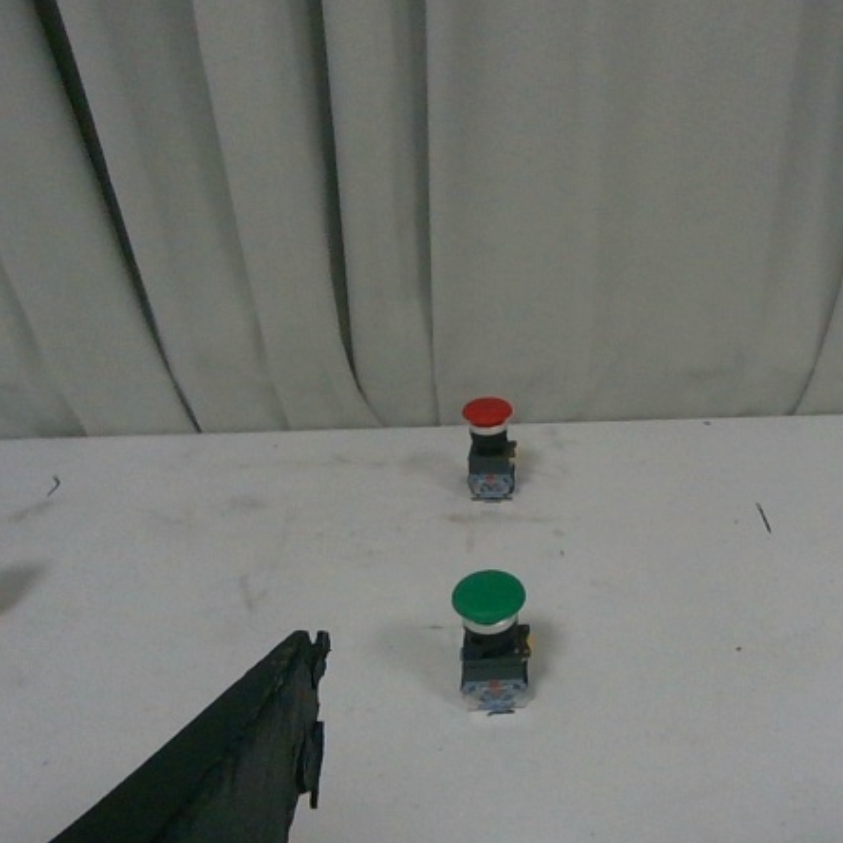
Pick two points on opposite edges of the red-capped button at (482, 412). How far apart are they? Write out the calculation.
Actual span ≈ 3.8 cm
Opposite edges: (462, 412), (511, 412)
Span in pixels = 511 − 462 = 49 px
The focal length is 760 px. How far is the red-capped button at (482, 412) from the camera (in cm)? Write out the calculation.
Distance = focal length × actual span ÷ span in pixels = 760 × 3.8 ÷ 49 = 58.9 cm
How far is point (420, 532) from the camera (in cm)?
57.3
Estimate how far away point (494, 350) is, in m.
0.66
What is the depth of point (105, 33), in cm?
50.8
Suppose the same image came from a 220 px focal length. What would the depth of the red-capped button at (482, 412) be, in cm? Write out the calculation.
Distance = focal length × actual span ÷ span in pixels = 220 × 3.8 ÷ 49 = 17.1 cm
